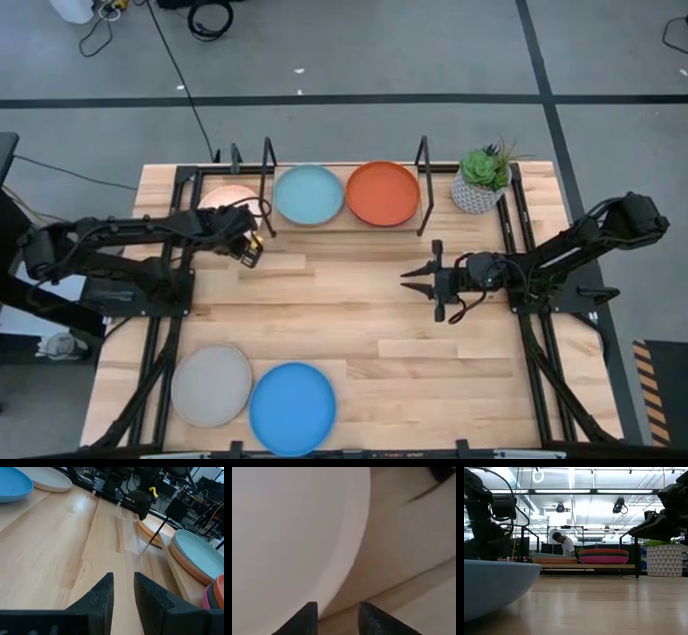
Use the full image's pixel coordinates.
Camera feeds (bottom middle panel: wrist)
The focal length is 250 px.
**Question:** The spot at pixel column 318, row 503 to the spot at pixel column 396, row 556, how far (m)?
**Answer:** Just about 0.050 meters.

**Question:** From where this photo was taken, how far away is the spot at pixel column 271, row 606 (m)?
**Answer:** Its depth is about 0.132 meters.

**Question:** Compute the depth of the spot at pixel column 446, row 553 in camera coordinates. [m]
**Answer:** Roughly 0.134 meters from the viewpoint.

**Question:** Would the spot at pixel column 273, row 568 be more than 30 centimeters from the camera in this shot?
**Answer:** nope

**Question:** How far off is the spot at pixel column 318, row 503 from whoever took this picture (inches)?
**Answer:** 5.2 inches.

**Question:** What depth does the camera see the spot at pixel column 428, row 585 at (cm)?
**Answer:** About 13.3 centimeters from the camera.

